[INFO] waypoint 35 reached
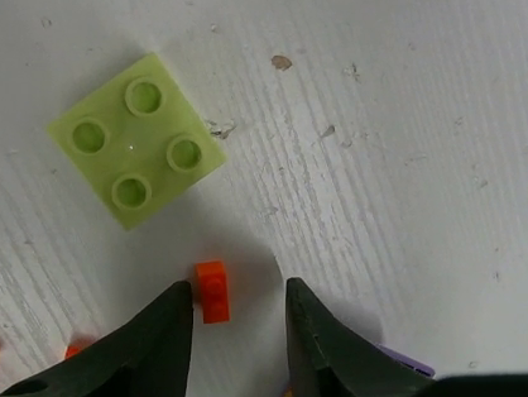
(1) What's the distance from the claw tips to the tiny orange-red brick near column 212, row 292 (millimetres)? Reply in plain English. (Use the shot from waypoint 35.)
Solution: 8 mm from the fingertips.
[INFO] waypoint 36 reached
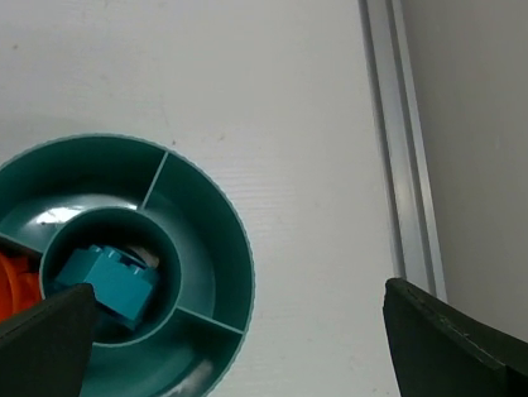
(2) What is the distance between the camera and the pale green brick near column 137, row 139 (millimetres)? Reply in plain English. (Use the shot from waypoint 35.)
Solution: That's 119 mm.
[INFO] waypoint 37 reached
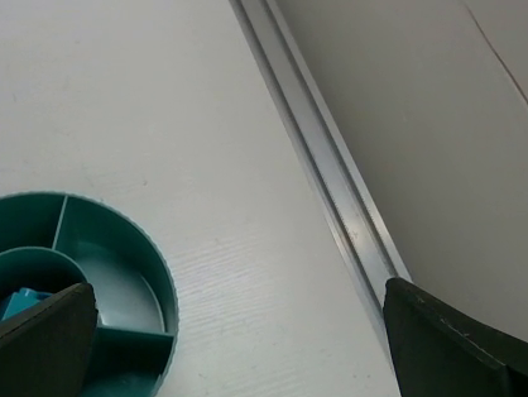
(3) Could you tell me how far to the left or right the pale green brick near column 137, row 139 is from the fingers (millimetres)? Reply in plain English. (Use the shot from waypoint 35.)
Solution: Roughly 23 mm left for the pale green brick near column 137, row 139.
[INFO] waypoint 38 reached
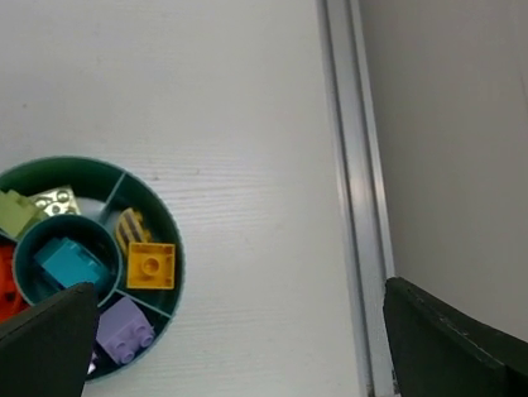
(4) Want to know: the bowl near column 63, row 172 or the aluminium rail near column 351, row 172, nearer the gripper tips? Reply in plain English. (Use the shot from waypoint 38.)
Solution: It's the bowl.
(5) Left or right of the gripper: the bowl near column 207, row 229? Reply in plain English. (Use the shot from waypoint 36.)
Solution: From what I can see, left.
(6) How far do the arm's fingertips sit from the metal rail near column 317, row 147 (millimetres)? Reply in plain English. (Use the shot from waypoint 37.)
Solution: Distance is 350 mm.
